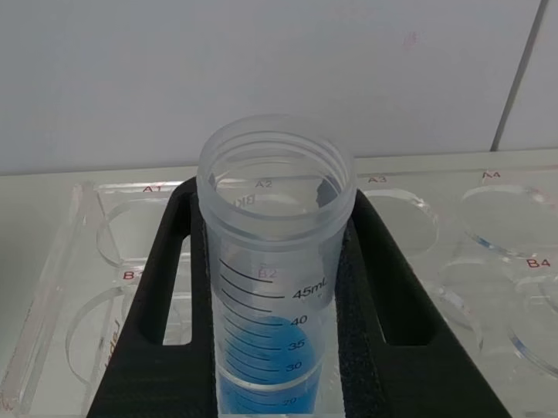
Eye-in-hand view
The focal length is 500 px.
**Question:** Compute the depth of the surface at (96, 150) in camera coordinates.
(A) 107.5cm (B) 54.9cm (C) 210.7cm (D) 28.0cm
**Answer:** D

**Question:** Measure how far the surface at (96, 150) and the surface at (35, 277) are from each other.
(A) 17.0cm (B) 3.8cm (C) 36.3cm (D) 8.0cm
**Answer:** D

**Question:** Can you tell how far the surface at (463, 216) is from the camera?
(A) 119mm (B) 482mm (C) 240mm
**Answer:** C

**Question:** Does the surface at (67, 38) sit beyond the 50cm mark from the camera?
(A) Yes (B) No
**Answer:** B

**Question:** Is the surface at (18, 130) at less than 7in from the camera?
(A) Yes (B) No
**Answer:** B

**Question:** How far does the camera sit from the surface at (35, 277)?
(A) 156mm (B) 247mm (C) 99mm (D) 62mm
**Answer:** B

